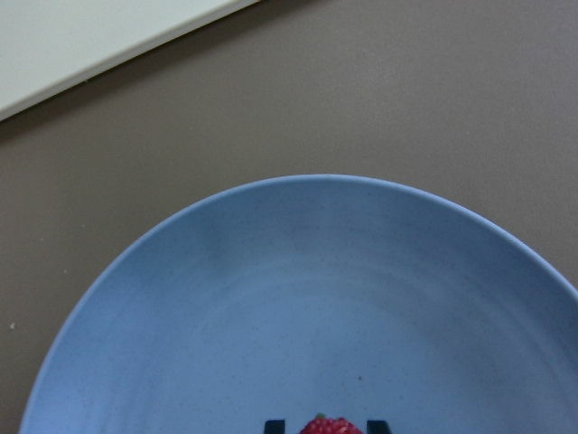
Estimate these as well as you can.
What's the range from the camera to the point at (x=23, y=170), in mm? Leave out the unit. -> 228
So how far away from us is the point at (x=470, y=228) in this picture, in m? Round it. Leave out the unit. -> 0.16
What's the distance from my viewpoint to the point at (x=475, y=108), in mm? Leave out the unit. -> 193
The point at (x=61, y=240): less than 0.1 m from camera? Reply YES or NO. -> NO
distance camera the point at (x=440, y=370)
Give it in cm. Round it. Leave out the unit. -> 16
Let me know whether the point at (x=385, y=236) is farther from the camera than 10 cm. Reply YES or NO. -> YES
